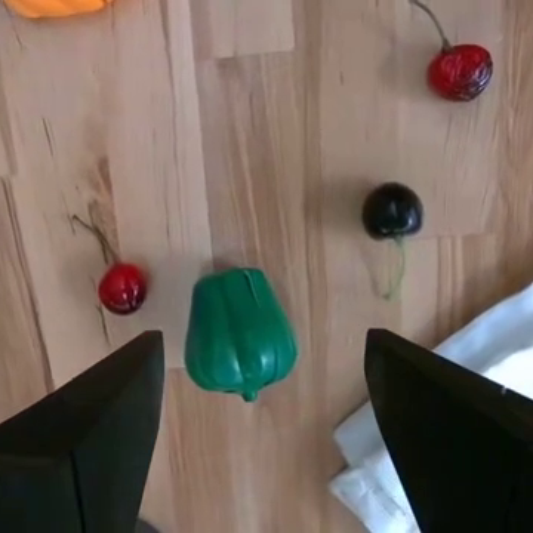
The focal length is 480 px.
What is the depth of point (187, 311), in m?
0.237
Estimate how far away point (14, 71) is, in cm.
21.7
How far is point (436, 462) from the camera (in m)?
0.076
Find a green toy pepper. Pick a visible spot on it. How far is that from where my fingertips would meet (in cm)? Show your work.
Where the fingertips would meet: at (271, 349), depth ≈ 10.9 cm
Green toy pepper: at (240, 333), depth ≈ 19.3 cm
Forward = object depth - fingertip depth = 19.3 - 10.9 = 8.4 cm
Right of the fingertips ≈ -0.4 cm
Down from the fingertips ≈ 0.8 cm
Distance = √(forward² + right² + down²) = √(8.4² + (-0.4)² + 0.8²) = 8.4 cm
